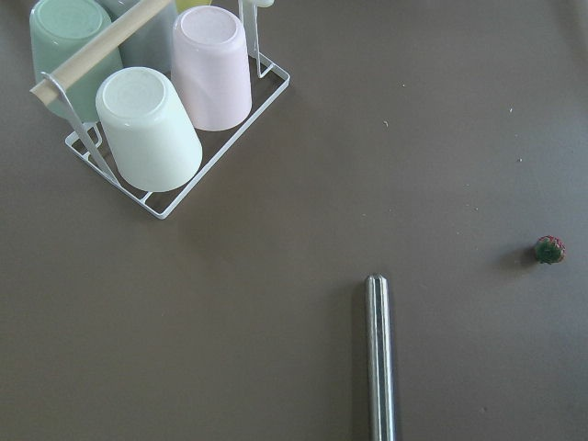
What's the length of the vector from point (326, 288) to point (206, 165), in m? Roughly 0.185 m
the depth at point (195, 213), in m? Roughly 0.456 m
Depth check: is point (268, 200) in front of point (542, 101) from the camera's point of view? Yes
